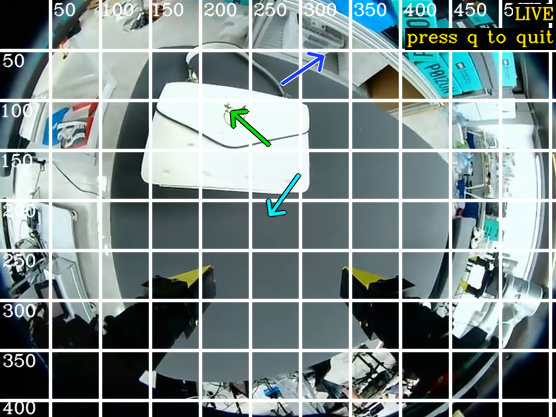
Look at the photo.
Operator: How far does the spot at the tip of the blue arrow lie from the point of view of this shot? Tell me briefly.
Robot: 0.825 metres, roughly.
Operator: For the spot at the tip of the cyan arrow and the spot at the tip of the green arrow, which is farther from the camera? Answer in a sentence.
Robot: I'd go with the spot at the tip of the cyan arrow.
